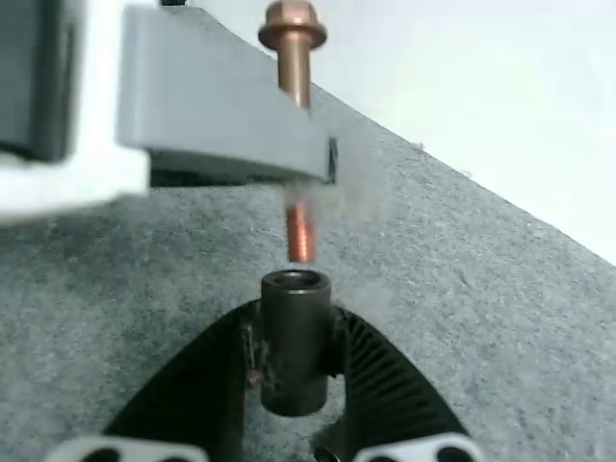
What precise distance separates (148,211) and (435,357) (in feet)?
0.694

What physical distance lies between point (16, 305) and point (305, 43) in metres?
0.200

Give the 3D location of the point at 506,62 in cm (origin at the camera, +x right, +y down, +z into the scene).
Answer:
(18.7, -17.0, 43.7)

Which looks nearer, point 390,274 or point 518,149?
point 390,274

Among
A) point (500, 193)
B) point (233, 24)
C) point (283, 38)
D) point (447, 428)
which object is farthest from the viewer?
point (233, 24)

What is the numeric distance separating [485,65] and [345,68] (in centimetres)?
18.1

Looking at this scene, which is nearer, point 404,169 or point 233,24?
point 404,169

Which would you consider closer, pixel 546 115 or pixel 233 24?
pixel 546 115

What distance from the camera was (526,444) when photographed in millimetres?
236

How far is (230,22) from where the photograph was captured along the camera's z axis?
0.675 meters

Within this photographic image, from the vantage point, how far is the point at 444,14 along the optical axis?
0.462 meters

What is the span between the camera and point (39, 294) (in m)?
0.227

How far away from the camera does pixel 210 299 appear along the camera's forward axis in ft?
0.835

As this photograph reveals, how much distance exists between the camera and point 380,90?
53.6 centimetres

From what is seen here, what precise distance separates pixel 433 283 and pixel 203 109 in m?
0.282

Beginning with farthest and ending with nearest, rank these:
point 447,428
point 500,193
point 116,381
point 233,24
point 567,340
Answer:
point 233,24
point 500,193
point 567,340
point 116,381
point 447,428

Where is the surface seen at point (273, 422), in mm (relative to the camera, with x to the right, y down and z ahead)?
(-22, 91, 208)

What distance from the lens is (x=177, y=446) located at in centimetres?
7.3

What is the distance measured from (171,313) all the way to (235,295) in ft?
0.126

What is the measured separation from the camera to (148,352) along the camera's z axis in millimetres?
218

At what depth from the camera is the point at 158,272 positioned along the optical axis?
0.259 meters

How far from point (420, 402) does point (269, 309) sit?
45 millimetres

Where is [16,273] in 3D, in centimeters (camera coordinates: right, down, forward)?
(-16.2, 2.3, 23.3)
